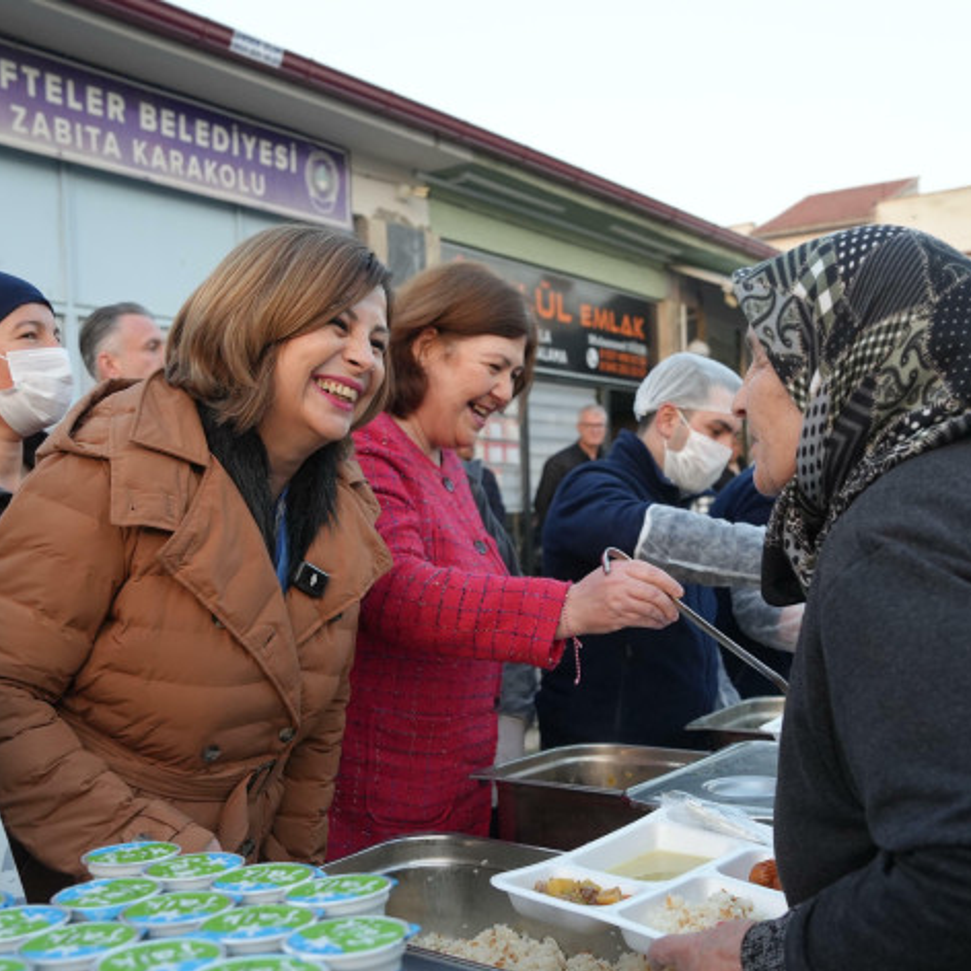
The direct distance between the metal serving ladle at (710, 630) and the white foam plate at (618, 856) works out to 0.32 m.
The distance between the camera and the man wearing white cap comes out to 2.02 m.
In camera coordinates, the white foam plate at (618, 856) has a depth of 1.43 m.
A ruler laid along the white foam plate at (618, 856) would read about 0.27 m.
